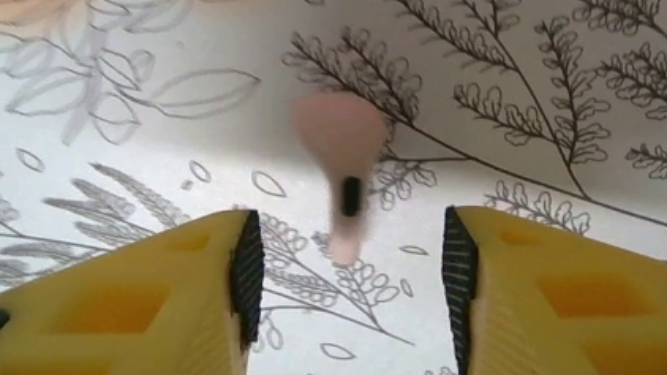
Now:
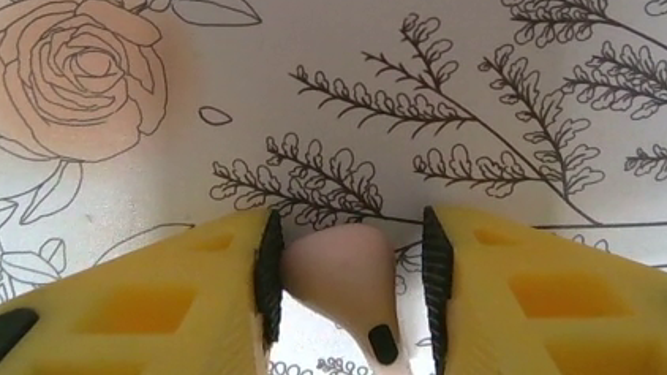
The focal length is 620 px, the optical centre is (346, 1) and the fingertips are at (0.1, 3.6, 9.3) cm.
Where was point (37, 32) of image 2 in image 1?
out of view
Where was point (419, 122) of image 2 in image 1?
[471, 57]
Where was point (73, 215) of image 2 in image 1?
[169, 39]
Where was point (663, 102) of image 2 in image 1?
out of view
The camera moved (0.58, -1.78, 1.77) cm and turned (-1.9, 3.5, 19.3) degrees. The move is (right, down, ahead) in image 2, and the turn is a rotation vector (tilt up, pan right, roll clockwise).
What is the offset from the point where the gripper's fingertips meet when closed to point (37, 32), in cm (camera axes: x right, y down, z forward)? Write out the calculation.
Match in image 1: out of view, so can't triangulate
Estimated depth ≈ 8.5 cm
Right of the camera = (x − centre x) × depth ÷ focal length = (37 − 346) × 8.5 ÷ 620 = -4.2 cm
Down from the camera = (y − centre y) × depth ÷ focal length = (32 − 1) × 8.5 ÷ 620 = 0.4 cm
From the fingertips = (right, down, depth) − fingertips = (-4.2, 0.4, 8.5) − (0.1, 3.6, 9.3) = (-4.3, -3.2, -0.8) cm
Between the fingers? no
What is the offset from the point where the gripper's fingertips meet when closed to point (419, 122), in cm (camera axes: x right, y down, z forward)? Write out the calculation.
Match in image 1: (471, 57)
Lens distortion: small
Without the rotation = (471, 57) rotated by (1.9, -3.5, -19.3) degrees = (440, -1)
Parallax in y = -1 − 122 = -123 px
Pixels from centre = -1 − 1 = -2 px
Depth = (focal length × move down − pixels from centre × move ahead) ÷ parallax = (620 × (-1.78) − (-2) × 1.77) ÷ (-123) = (-1103.6 − (-3.54)) ÷ (-123) = -1100.06 ÷ (-123) = 8.9 cm
Right of the camera = (x − centre x) × depth ÷ focal length = (419 − 346) × 8.9 ÷ 620 = 1.0 cm
Down from the camera = (y − centre y) × depth ÷ focal length = (122 − 1) × 8.9 ÷ 620 = 1.7 cm
From the fingertips = (right, down, depth) − fingertips = (1.0, 1.7, 8.9) − (0.1, 3.6, 9.3) = (0.9, -1.9, -0.4) cm
Between the fingers? maybe
